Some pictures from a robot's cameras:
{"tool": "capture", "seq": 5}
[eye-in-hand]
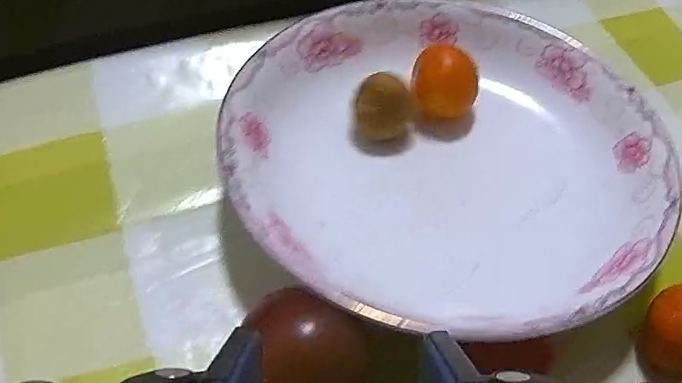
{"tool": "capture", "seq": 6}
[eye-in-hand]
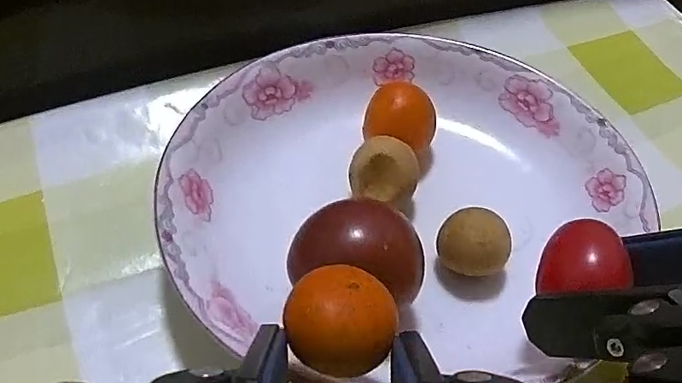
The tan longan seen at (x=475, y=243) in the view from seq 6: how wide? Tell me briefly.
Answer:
Looks like 2.8cm.
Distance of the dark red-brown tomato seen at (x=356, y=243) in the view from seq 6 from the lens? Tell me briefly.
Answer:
It's roughly 19.1cm from the lens.
